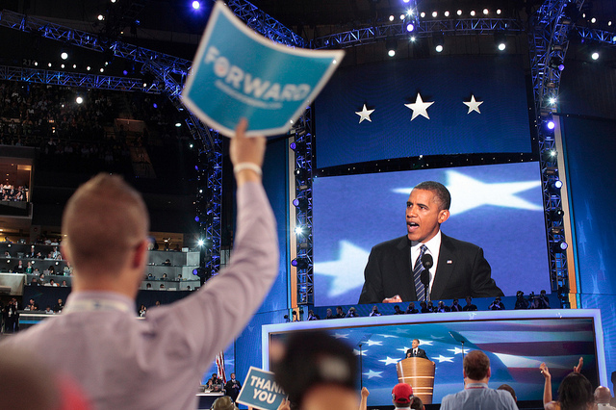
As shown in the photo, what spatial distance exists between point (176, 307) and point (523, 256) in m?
14.1

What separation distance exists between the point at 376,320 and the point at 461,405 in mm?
10103

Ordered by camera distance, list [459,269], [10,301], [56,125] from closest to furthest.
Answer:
1. [459,269]
2. [10,301]
3. [56,125]

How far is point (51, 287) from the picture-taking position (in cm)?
1866

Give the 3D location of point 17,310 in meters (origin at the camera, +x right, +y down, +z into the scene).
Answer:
(-8.83, 3.21, 18.41)

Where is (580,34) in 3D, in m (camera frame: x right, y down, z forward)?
(6.55, -4.10, 14.53)

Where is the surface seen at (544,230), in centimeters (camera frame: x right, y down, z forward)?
(555, 60, 1420)

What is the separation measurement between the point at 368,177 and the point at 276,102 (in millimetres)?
14407

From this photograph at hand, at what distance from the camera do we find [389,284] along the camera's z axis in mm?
15023

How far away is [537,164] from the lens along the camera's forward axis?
14641 millimetres

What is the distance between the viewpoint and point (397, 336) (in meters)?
13.0

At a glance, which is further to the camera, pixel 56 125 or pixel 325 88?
pixel 56 125

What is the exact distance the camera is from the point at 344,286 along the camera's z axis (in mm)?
15352

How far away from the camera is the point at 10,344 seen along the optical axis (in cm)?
86

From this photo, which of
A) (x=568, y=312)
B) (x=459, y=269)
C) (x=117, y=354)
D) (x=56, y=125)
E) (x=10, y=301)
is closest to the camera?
(x=117, y=354)

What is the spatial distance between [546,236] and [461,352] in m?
3.58

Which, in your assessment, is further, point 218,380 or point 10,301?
point 10,301

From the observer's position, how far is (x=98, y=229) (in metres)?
1.12

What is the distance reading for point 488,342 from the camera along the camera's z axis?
490 inches

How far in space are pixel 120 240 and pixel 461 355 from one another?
12.6m

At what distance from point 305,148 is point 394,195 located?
8.43 ft

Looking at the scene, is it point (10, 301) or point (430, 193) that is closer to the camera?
point (430, 193)

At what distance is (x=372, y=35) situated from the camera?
16.1 m
